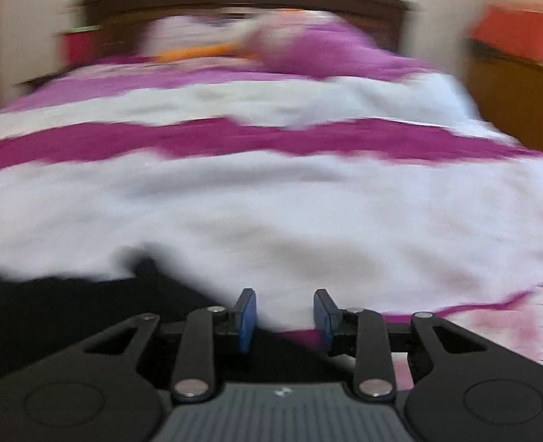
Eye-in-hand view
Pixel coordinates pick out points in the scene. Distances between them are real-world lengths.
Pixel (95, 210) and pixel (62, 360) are 7.9 inches apart.
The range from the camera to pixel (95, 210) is 9.1 inches.
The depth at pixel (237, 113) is 18.4 inches.
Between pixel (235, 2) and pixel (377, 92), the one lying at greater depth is pixel (235, 2).
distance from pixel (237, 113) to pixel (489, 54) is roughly 76.7 inches
